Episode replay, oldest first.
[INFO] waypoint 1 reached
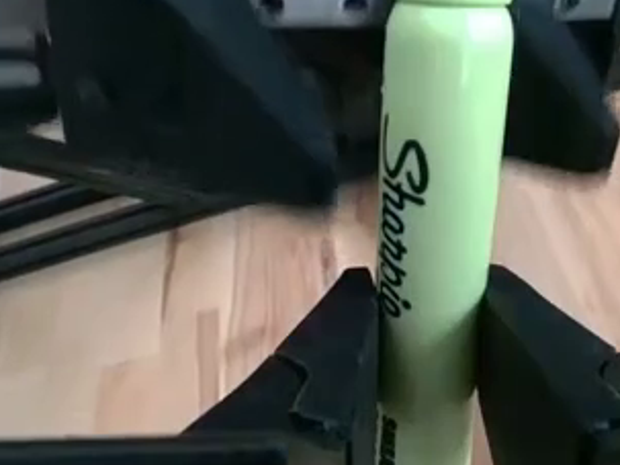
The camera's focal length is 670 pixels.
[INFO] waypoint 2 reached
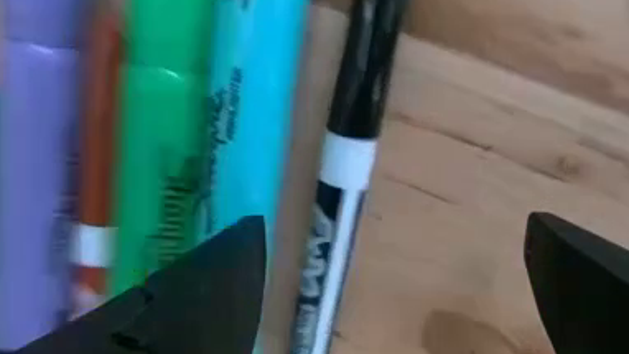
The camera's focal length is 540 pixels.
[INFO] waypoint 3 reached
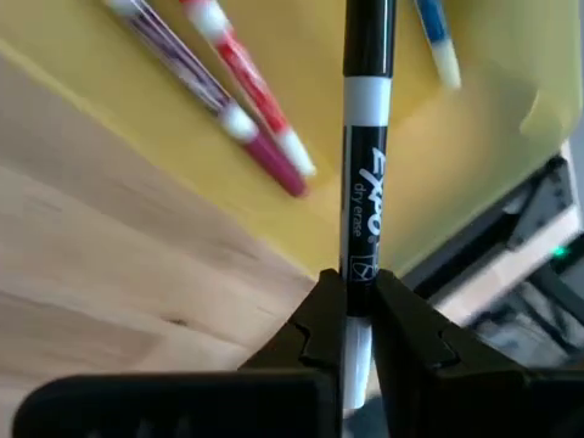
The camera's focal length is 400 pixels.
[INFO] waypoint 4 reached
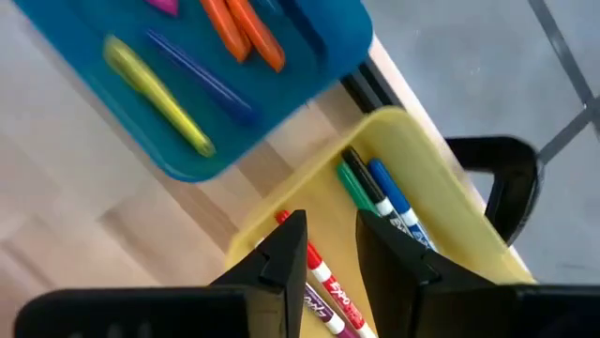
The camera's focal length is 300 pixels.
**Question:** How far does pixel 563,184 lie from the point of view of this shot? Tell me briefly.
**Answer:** It's 141.1 centimeters away.

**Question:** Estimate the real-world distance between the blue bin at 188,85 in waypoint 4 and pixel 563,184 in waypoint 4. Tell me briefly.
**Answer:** The distance is about 177.5 centimeters.

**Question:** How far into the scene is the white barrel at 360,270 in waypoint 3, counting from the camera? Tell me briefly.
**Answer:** I'd say 9.5 centimeters.

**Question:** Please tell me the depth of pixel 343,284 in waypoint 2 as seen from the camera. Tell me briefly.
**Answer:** It's 13.3 centimeters away.

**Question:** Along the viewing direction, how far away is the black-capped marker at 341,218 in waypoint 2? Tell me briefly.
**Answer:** It's about 11.7 centimeters away.

